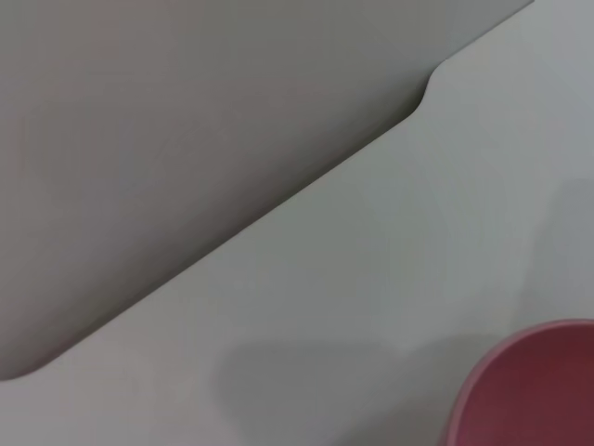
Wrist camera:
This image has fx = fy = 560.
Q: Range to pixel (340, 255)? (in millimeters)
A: It's about 365 mm away.
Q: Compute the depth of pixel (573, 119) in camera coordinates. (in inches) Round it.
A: About 16 in from the camera.
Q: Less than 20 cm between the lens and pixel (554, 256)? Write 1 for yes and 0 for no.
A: 0
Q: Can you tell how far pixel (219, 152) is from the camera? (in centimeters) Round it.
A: Maybe 35 cm.
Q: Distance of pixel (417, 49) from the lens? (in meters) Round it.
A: Somewhere near 0.42 m.
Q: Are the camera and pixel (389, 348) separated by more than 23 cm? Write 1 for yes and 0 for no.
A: 1
